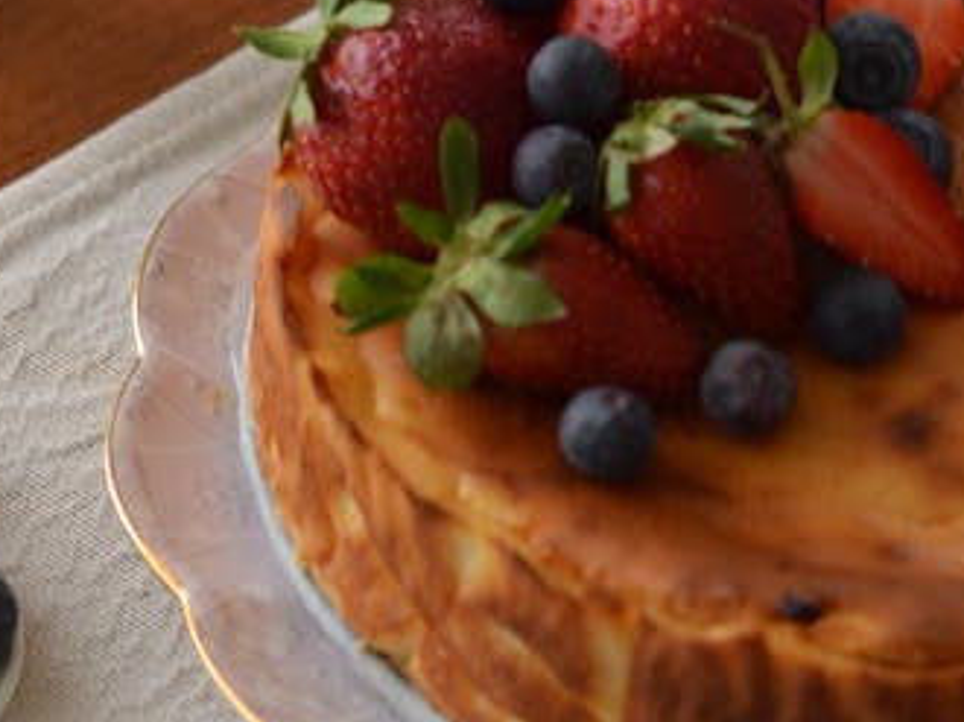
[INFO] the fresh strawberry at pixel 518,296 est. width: 3 centimeters
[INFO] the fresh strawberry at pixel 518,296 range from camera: 99 centimeters
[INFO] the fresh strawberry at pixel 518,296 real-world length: 6 centimeters
